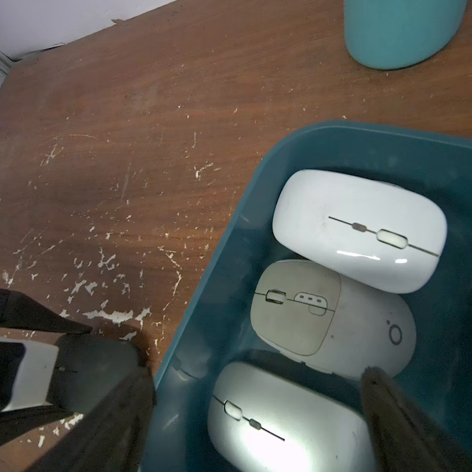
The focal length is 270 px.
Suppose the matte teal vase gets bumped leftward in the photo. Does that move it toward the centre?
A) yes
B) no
A)
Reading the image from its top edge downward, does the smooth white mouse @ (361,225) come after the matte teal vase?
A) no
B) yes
B)
